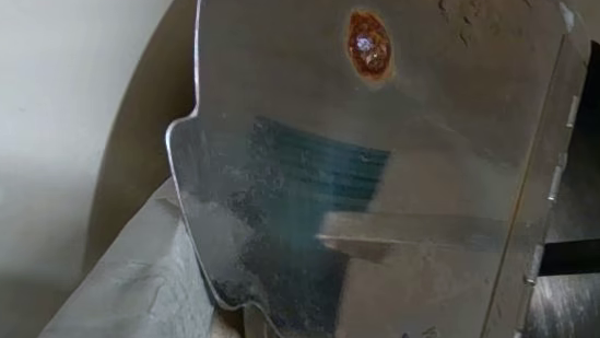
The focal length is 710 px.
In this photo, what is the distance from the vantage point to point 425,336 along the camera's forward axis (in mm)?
156

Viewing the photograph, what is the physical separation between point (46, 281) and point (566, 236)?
5.20 inches

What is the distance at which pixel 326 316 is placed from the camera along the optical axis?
13.8cm

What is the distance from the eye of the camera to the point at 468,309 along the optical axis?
0.536 feet

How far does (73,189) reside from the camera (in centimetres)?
15.3

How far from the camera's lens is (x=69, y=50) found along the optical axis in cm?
16.0

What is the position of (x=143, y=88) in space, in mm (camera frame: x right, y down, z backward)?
(-31, -17, -160)

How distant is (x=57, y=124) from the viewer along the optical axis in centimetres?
15.6

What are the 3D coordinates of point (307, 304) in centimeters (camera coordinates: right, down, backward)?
(0.2, 2.5, -13.4)

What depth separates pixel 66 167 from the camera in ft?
0.51

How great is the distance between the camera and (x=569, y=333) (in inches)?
7.07

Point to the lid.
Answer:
[378,132]
